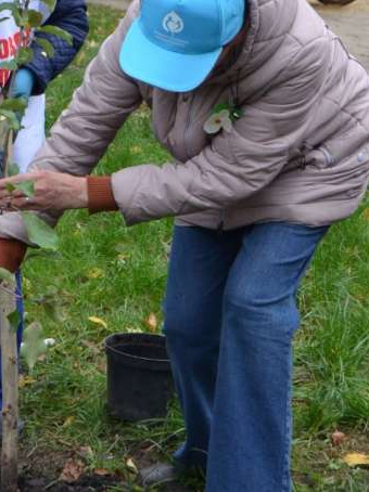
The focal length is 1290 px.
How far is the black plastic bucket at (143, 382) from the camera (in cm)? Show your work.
Endpoints: (139, 332), (139, 421)
Physical size ≈ 25.3 cm
Size in the image = 421 − 332 = 89 px
Depth = focal length × physical size ÷ size in the image = 1290 × 25.3 ÷ 89 = 366.7 cm
